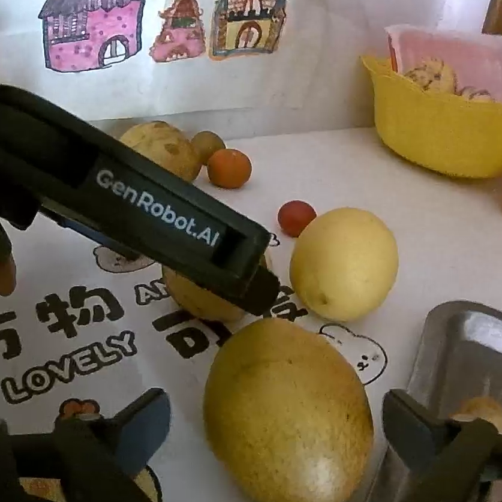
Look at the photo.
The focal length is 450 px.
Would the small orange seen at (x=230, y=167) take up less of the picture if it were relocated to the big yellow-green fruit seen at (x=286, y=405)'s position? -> No.
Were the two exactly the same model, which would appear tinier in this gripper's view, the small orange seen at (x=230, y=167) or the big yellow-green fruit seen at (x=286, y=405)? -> The small orange.
